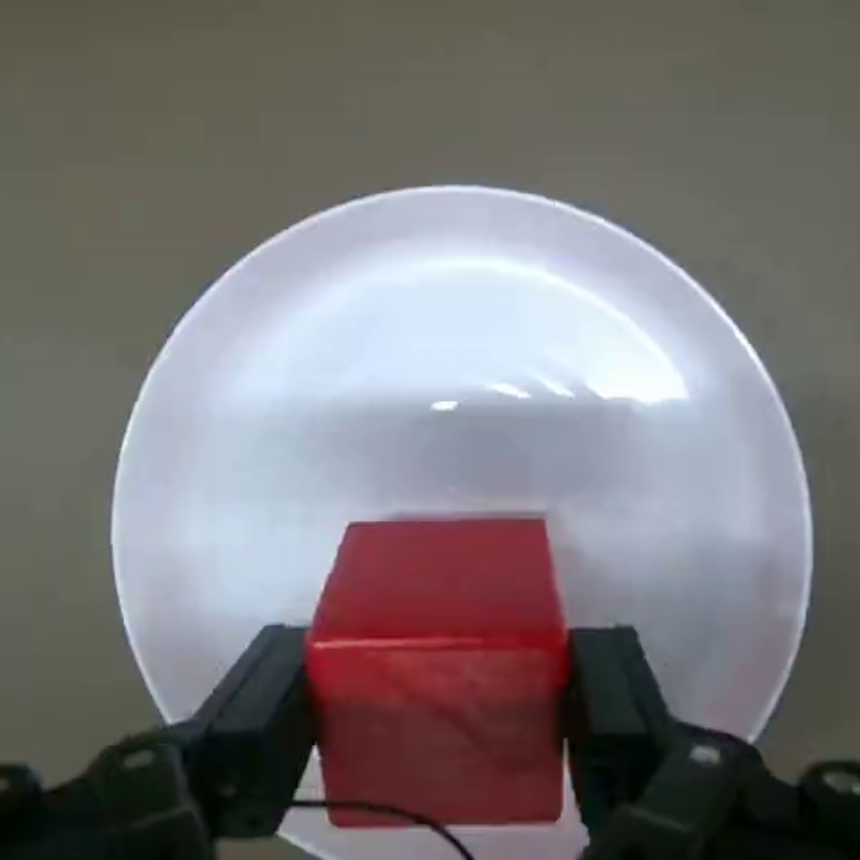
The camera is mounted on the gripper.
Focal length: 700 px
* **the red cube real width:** 4.7 cm.
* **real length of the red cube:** 6.6 cm.
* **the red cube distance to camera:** 12.5 cm.
